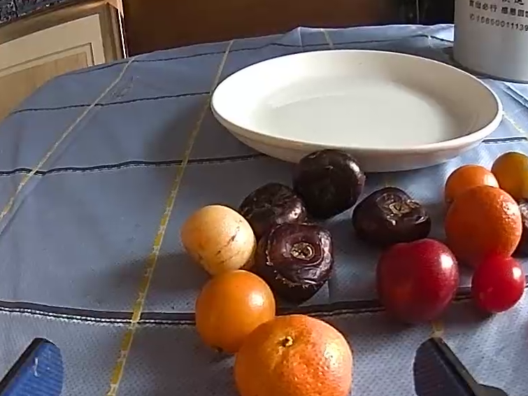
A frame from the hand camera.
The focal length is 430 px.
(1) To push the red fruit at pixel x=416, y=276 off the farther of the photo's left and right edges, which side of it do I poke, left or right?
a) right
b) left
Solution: a
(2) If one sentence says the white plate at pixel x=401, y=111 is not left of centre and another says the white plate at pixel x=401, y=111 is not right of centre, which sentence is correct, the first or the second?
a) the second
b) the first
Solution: b
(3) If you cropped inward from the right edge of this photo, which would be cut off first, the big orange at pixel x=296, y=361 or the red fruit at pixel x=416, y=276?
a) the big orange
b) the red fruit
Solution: b
